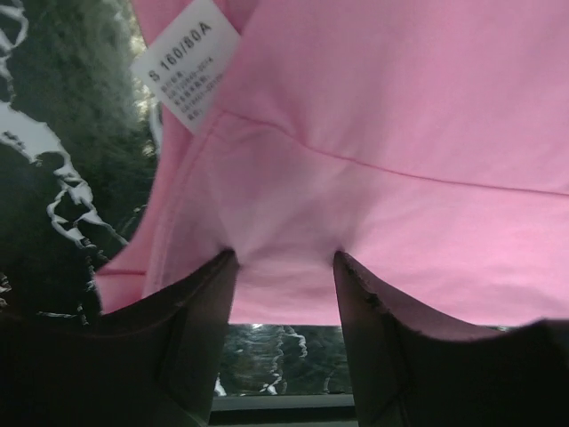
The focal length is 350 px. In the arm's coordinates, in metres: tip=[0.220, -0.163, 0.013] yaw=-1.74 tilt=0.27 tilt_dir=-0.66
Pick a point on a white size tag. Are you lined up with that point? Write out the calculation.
White size tag: at (186, 62)
Going straight down, the gripper lands at: (280, 258)
Gap right in the image ≈ -0.028 m
Gap up in the image ≈ 0.079 m
Image right, in the arm's axes = (cos(yaw), sin(yaw)) = (cos(-1.74), sin(-1.74)) = (-0.168, -0.986)
Image up, in the arm's axes = (-sin(yaw), cos(yaw)) = (0.986, -0.168)
Move = gap right × image right + gap up × image up = -0.028 × (-0.168, -0.986) + 0.079 × (0.986, -0.168) = (0.083, 0.014) m
New position = tip + move = (0.220, -0.163) + (0.083, 0.014) = (0.303, -0.149) m
Distance to move = √(0.083² + 0.014²) = 0.084 m
Lined up (within 0.02 m)? 0.084 ≥ 0.02, so no
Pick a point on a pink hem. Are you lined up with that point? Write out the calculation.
Pink hem: at (400, 116)
Going straight down, the gripper lands at: (280, 258)
Gap right in the image ≈ 0.040 m
Gap up in the image ≈ 0.063 m
Image right, in the arm's axes = (cos(yaw), sin(yaw)) = (cos(-1.74), sin(-1.74)) = (-0.168, -0.986)
Image up, in the arm's axes = (-sin(yaw), cos(yaw)) = (0.986, -0.168)
Move = gap right × image right + gap up × image up = 0.040 × (-0.168, -0.986) + 0.063 × (0.986, -0.168) = (0.055, -0.050) m
New position = tip + move = (0.220, -0.163) + (0.055, -0.050) = (0.275, -0.213) m
Distance to move = √(0.055² + (-0.050)²) = 0.074 m
Lined up (within 0.02 m)? 0.074 ≥ 0.02, so no
